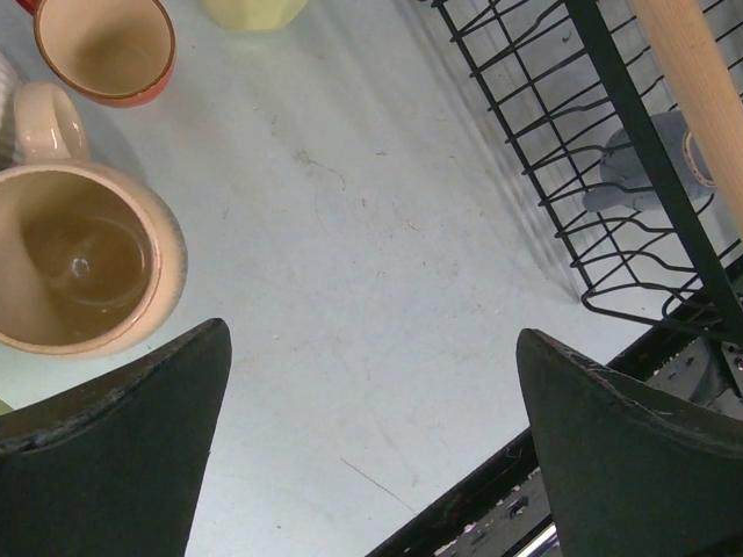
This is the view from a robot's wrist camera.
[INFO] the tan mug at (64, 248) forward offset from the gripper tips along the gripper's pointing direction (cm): 11.9
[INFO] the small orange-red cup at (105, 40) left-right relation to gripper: left
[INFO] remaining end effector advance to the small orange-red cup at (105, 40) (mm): 209
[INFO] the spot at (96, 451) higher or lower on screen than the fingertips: lower
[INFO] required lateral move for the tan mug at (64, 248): left
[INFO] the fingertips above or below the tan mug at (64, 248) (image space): below
